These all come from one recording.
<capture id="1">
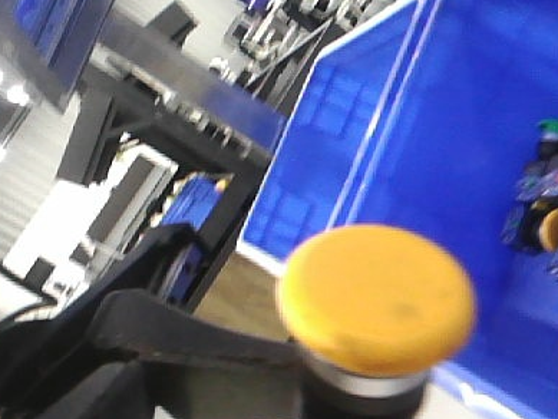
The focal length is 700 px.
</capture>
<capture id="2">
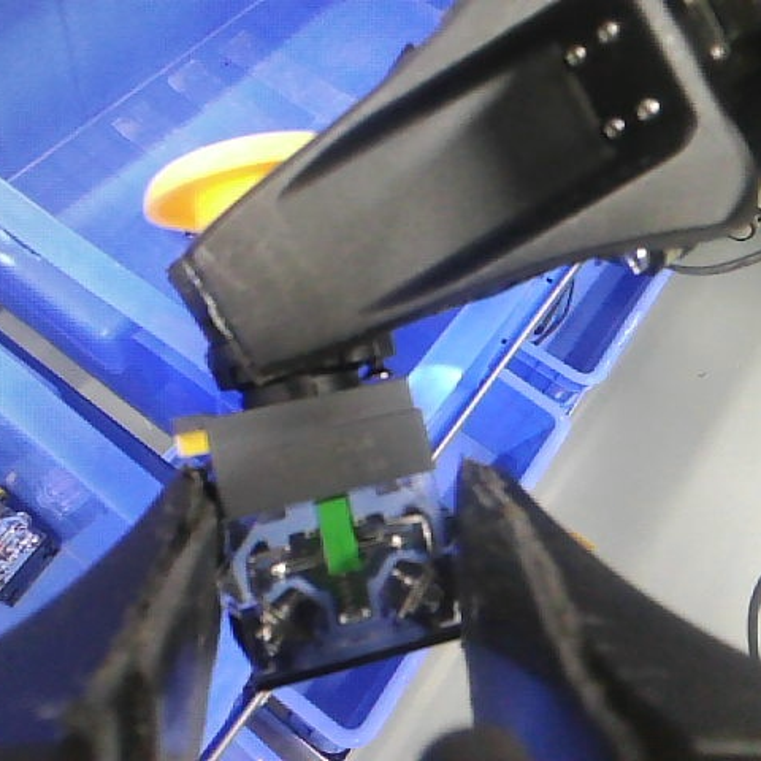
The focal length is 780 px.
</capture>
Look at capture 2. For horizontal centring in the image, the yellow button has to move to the right.
